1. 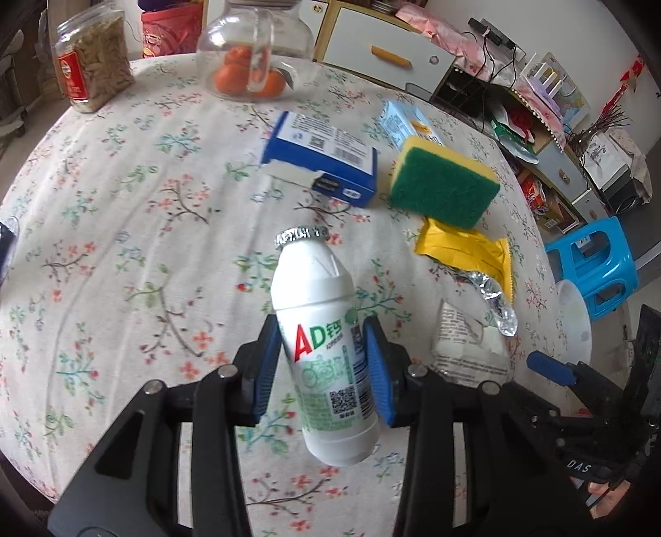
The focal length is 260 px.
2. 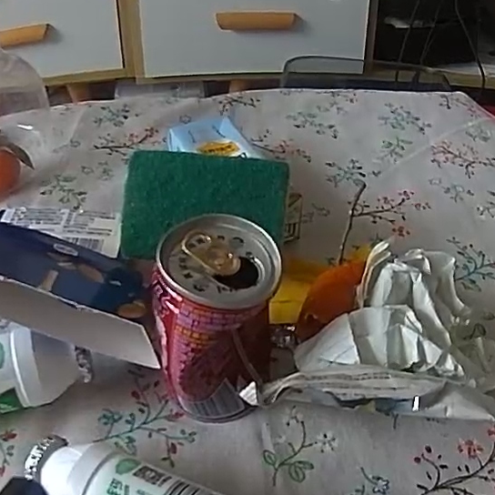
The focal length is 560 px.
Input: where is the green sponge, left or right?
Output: left
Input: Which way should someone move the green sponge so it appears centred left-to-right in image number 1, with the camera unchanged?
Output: left
